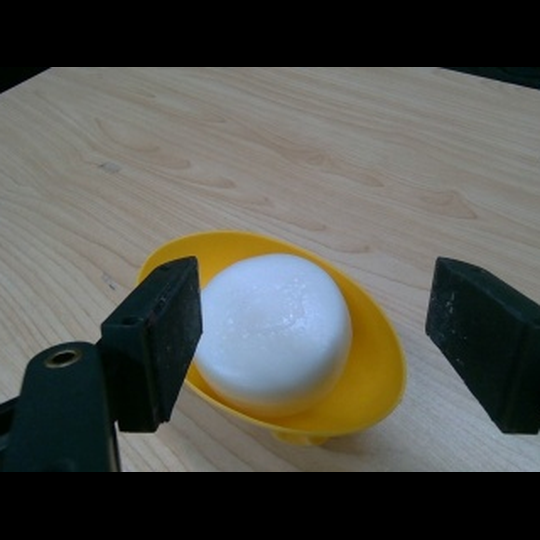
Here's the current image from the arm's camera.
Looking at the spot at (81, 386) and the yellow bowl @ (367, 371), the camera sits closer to the spot at (81, 386).
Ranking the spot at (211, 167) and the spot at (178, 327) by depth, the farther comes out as the spot at (211, 167).
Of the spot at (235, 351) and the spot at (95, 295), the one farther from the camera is the spot at (95, 295).
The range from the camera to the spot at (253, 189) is 0.28 m.
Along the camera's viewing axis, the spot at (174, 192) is 0.29 m out.
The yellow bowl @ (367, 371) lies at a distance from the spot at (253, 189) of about 0.18 m.
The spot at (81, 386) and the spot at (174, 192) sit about 0.25 m from each other.
